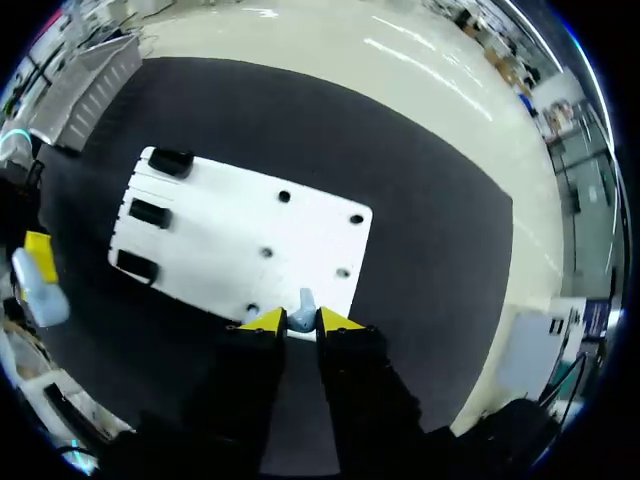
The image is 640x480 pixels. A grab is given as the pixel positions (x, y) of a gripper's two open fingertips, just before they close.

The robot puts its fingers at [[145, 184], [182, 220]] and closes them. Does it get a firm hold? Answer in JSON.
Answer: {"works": false, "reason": "slips"}

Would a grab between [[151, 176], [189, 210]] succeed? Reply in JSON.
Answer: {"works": false, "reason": "slips"}

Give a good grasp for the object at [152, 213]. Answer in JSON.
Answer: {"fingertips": [[148, 233], [160, 196]]}

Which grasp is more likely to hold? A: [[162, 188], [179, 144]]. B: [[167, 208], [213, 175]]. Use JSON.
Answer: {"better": "A", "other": "slips"}

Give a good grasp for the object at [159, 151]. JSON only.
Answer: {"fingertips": [[167, 186], [186, 147]]}

